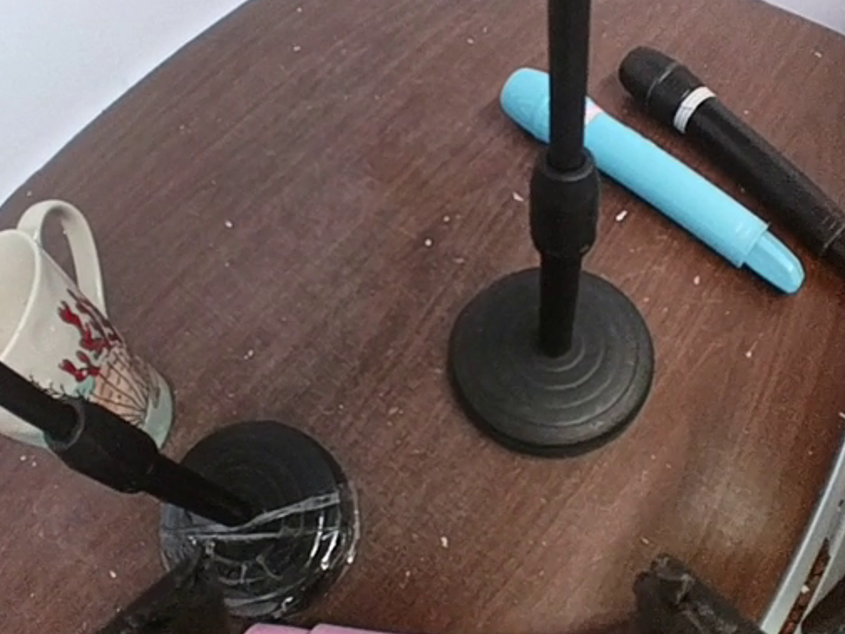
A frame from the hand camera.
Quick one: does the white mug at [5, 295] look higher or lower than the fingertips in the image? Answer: Higher
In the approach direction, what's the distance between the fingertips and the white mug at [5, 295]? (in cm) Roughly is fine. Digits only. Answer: 16
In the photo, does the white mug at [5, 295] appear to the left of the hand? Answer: Yes
